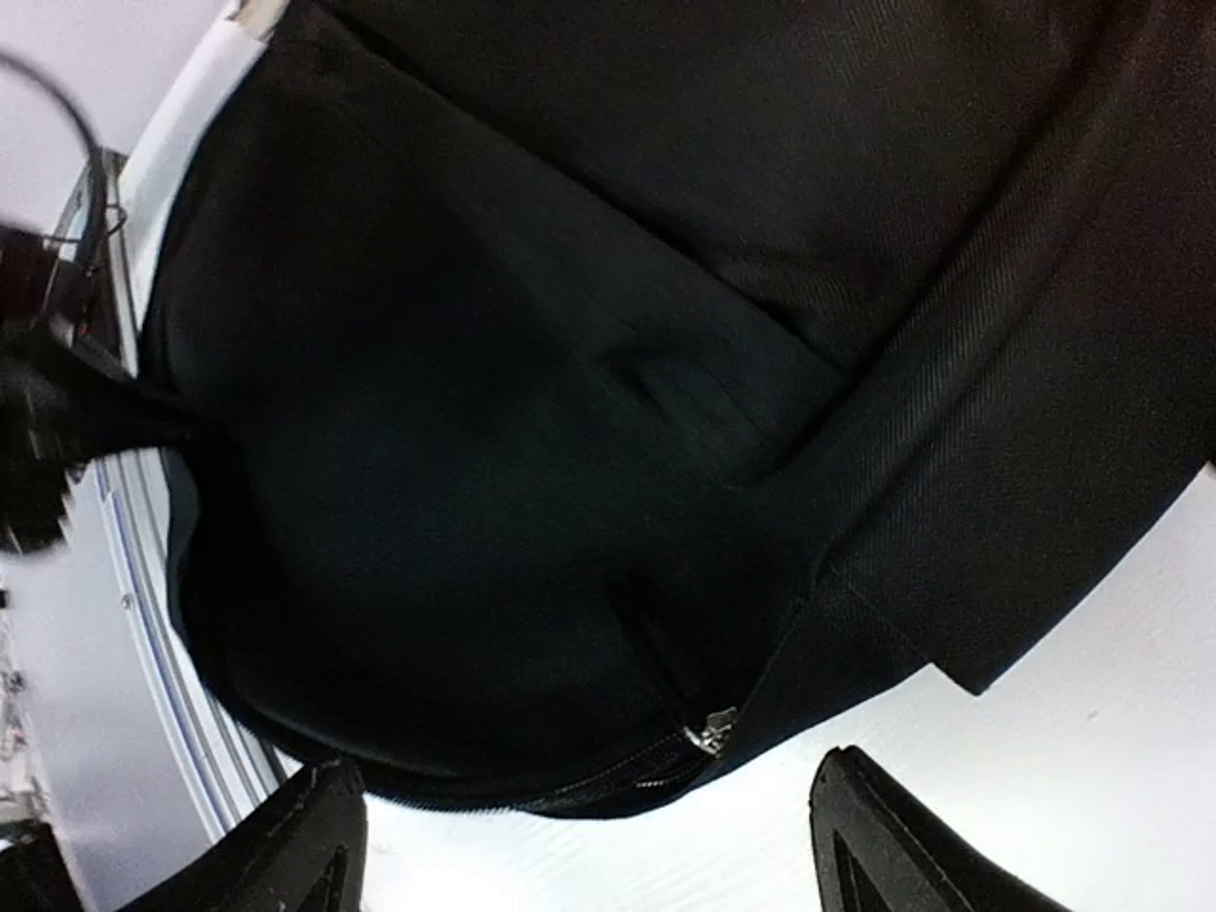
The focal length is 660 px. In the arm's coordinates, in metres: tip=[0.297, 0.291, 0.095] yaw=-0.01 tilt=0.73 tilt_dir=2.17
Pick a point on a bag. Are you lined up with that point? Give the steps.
Bag: at (656, 546)
Going straight down, the gripper lands at: (723, 695)
Gap right in the picture ≈ -0.019 m
Gap up in the picture ≈ 0.037 m
Picture right, in the arm's axes = (cos(yaw), sin(yaw)) = (cos(-0.01), sin(-0.01)) = (1.000, -0.010)
Picture up, in the arm's axes = (-sin(yaw), cos(yaw)) = (0.010, 1.000)
Move = gap right · picture right + gap up · picture up = -0.019 · (1.000, -0.010) + 0.037 · (0.010, 1.000) = (-0.019, 0.037) m
Target = tip + move = (0.297, 0.291) + (-0.019, 0.037) = (0.278, 0.328) m
Distance to move = √((-0.019)² + 0.037²) = 0.042 m
Lined up (within 0.02 m)? 0.042 ≥ 0.02, so no
